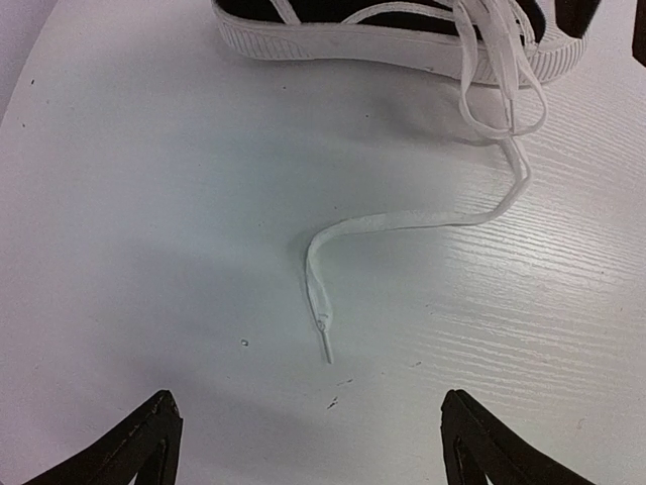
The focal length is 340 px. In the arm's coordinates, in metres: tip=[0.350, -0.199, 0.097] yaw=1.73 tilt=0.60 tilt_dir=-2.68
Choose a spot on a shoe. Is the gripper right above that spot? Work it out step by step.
Shoe: pixel (503, 44)
Going straight down, the gripper lands at: (345, 352)
Offset right in the picture ≈ 0.094 m
Offset up in the picture ≈ 0.162 m
Picture right, in the arm's axes = (cos(yaw), sin(yaw)) = (cos(1.73), sin(1.73)) = (-0.159, 0.987)
Picture up, in the arm's axes = (-sin(yaw), cos(yaw)) = (-0.987, -0.159)
Move = offset right × picture right + offset up × picture up = 0.094 × (-0.159, 0.987) + 0.162 × (-0.987, -0.159) = (-0.175, 0.067) m
Target = tip + move = (0.350, -0.199) + (-0.175, 0.067) = (0.175, -0.132) m
Distance to move = √((-0.175)² + 0.067²) = 0.187 m
Lined up (within 0.02 m)? 0.187 ≥ 0.02, so no
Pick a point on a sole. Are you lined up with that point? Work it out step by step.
Sole: pixel (265, 40)
Going straight down, the gripper lands at: (345, 352)
Offset right in the picture ≈ -0.041 m
Offset up in the picture ≈ 0.179 m
Picture right, in the arm's axes = (cos(yaw), sin(yaw)) = (cos(1.73), sin(1.73)) = (-0.159, 0.987)
Picture up, in the arm's axes = (-sin(yaw), cos(yaw)) = (-0.987, -0.159)
Move = offset right × picture right + offset up × picture up = -0.041 × (-0.159, 0.987) + 0.179 × (-0.987, -0.159) = (-0.170, -0.069) m
Target = tip + move = (0.350, -0.199) + (-0.170, -0.069) = (0.180, -0.268) m
Distance to move = √((-0.170)² + (-0.069)²) = 0.183 m
Lined up (within 0.02 m)? 0.183 ≥ 0.02, so no
